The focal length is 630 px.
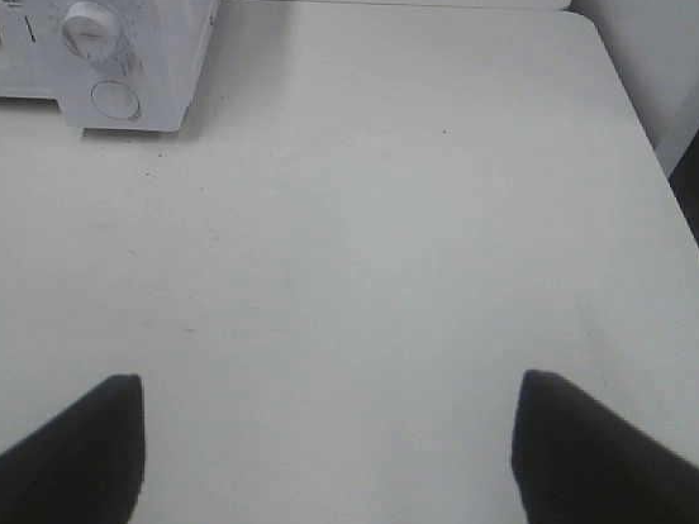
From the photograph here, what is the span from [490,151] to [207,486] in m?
0.348

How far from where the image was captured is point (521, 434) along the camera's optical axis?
120mm

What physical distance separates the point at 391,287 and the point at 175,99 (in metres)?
0.225

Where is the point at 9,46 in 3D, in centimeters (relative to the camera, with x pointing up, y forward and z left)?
(15.6, 45.1, 24.5)

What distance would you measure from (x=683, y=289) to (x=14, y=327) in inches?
17.60

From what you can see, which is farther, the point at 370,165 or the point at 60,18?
the point at 370,165

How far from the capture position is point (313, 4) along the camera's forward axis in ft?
2.216

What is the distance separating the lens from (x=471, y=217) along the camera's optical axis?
482mm

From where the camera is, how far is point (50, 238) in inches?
17.74

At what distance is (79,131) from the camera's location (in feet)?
1.732

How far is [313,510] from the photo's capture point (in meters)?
0.336

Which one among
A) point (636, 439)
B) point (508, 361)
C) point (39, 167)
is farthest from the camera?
point (39, 167)

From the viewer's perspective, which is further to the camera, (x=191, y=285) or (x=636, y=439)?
(x=191, y=285)

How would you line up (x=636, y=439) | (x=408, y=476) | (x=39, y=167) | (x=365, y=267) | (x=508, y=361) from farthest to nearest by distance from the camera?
1. (x=39, y=167)
2. (x=365, y=267)
3. (x=508, y=361)
4. (x=408, y=476)
5. (x=636, y=439)

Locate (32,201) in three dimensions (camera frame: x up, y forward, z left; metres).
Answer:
(0.045, 0.472, 0.239)

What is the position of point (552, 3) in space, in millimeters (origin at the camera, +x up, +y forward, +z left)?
(283, 699, -221)

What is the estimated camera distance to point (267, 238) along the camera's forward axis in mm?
459

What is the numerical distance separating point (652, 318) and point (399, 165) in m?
0.217

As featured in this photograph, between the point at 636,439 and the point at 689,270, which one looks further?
the point at 689,270

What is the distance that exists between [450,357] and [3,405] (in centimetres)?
26.9

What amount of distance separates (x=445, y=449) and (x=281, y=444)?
0.092 meters

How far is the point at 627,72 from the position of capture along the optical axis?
2.087 feet

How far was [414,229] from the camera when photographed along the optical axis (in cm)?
47.1
